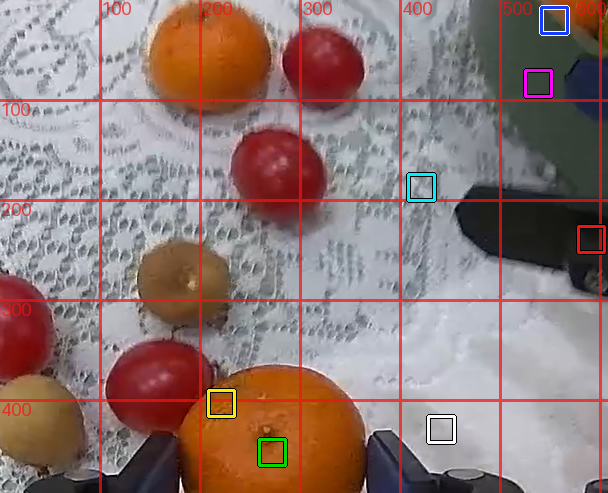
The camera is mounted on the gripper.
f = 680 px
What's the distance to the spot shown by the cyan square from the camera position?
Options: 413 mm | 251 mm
251 mm
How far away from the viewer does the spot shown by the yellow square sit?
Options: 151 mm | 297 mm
151 mm
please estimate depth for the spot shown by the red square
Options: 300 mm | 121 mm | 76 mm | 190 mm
121 mm
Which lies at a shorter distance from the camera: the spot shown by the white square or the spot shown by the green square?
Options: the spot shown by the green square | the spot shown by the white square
the spot shown by the green square
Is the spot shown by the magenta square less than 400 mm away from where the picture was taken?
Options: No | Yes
Yes
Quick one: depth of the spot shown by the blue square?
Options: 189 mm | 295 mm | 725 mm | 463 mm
189 mm
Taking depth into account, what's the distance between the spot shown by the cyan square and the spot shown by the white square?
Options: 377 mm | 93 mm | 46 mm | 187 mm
93 mm
